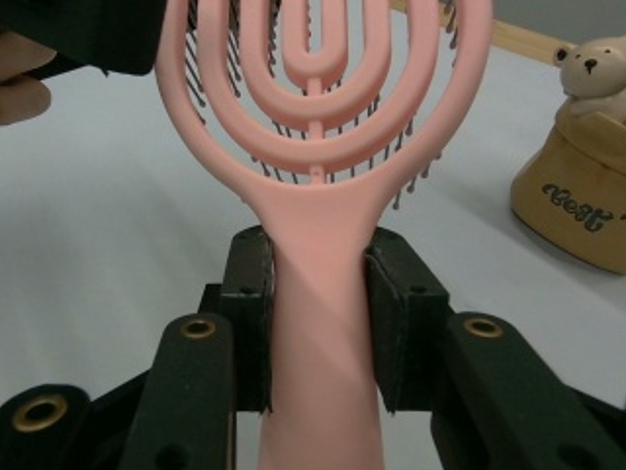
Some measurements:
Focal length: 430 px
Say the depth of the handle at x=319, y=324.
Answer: 0.090 meters
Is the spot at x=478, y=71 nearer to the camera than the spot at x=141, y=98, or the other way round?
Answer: the spot at x=478, y=71
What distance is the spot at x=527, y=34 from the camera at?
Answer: 0.474 meters
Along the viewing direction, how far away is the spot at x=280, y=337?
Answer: 0.090 meters
